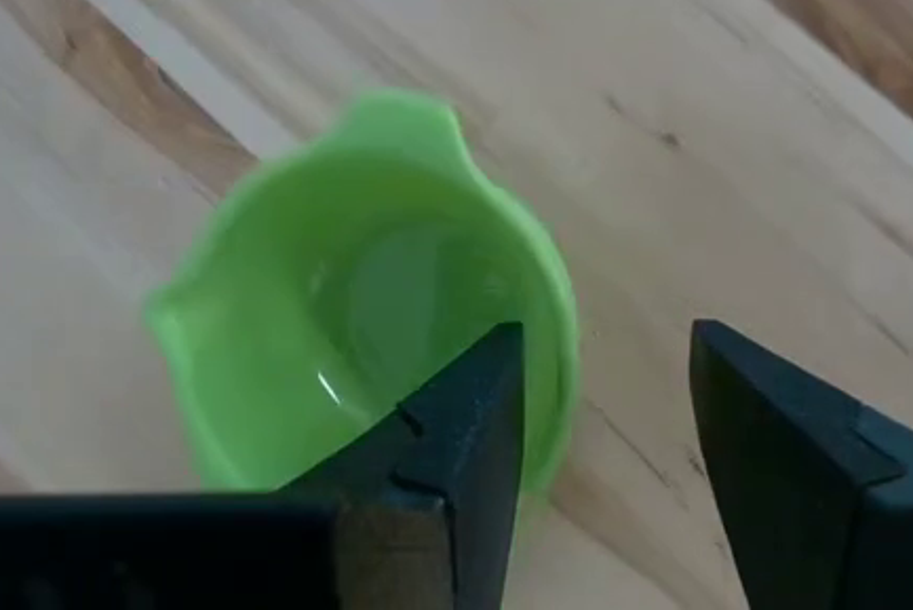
the green measuring cup @ 372,252 offset from gripper (L/R) (cm) ... left: 4.5
wrist image vertical delta from the tool axis to the green measuring cup @ 372,252 (cm) ... up: 0.4
axial distance tip to the green measuring cup @ 372,252 (cm) ... 3.0
